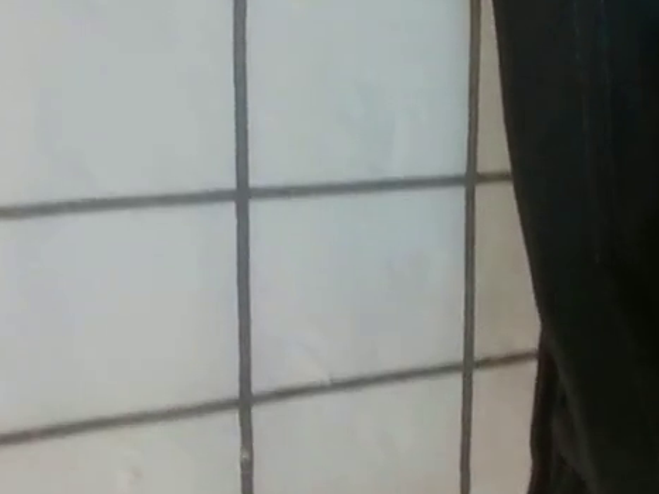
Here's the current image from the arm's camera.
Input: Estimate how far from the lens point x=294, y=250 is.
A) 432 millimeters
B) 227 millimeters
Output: B
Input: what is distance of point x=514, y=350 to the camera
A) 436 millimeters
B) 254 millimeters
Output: B
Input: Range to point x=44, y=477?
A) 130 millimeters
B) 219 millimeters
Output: B
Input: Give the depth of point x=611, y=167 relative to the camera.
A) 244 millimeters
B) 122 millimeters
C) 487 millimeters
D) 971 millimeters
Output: A
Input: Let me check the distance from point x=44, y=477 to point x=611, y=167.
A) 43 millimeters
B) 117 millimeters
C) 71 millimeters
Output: B
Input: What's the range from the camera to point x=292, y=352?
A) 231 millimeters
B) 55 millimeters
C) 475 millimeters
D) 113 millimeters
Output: A
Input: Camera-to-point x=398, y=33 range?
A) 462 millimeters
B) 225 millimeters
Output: B
